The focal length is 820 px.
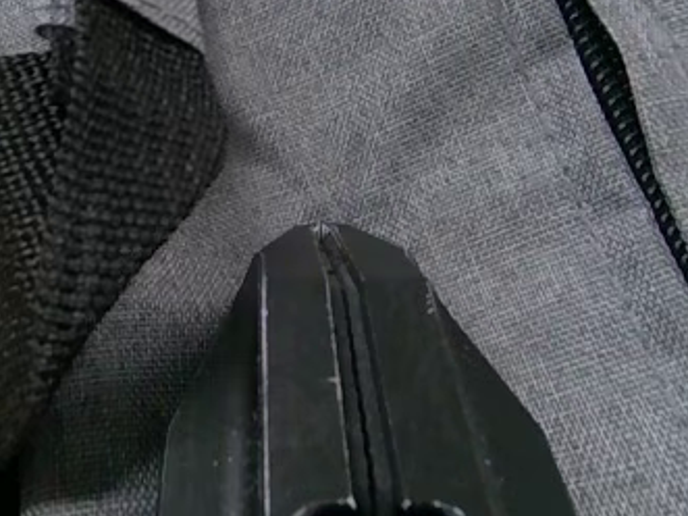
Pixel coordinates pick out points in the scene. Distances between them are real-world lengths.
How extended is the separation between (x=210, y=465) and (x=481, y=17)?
6.4cm

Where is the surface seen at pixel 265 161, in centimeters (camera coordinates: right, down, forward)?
(-1.0, -1.2, 9.8)

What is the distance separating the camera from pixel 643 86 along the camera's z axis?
0.317ft

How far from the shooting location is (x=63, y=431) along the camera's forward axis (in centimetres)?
8.0

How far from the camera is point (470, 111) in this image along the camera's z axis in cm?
9.9

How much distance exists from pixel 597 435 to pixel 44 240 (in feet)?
0.187

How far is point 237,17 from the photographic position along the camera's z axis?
10.2cm

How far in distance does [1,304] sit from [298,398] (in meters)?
0.030

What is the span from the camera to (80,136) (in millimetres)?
81

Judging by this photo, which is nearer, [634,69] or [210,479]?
[210,479]

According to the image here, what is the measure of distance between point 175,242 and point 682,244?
5.5 centimetres

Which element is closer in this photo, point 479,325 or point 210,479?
point 210,479

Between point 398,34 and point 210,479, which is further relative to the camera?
point 398,34

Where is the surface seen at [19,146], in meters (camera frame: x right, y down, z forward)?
(-0.033, -0.011, 0.079)

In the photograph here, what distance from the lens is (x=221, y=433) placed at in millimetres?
65

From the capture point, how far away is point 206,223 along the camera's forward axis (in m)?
0.094

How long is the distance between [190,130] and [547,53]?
0.044 meters

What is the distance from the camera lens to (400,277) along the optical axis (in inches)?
2.99

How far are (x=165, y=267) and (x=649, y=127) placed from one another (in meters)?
0.057

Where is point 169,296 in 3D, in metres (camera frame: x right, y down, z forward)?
(-0.019, 0.004, 0.087)

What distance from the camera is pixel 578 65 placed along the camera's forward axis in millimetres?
99
